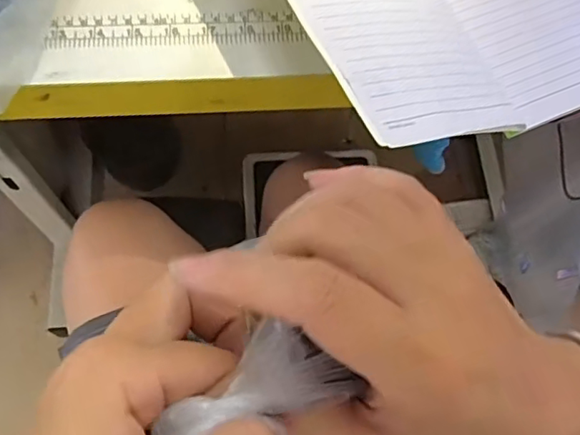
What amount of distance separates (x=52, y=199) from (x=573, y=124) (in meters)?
0.695

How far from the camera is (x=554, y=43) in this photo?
38.6 cm

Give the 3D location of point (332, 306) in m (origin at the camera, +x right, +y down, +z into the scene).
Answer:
(0.010, 0.022, 0.141)

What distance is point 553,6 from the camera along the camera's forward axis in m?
0.399

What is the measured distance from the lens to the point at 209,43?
382 millimetres

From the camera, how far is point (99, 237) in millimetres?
466

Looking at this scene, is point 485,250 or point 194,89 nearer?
point 194,89

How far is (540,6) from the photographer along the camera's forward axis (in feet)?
1.309

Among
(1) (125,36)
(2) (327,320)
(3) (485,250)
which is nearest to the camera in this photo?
(2) (327,320)

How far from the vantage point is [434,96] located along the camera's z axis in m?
0.323

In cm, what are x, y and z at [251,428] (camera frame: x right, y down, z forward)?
(-1.0, 5.4, 14.4)

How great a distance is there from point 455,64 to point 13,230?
3.379 ft

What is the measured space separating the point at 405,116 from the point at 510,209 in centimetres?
74.0

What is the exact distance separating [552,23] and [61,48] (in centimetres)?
32.9

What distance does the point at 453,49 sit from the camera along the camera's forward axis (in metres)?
0.362

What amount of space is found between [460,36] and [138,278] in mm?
280

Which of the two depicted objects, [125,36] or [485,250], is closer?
[125,36]

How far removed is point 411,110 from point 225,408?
20.2 centimetres

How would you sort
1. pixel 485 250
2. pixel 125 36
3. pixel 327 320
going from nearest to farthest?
pixel 327 320
pixel 125 36
pixel 485 250

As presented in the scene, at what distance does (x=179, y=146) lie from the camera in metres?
1.131

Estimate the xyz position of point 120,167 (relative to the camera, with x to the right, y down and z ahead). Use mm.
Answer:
(-340, -100, 1115)

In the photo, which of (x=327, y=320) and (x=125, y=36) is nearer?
(x=327, y=320)

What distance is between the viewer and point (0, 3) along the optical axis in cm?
33.6
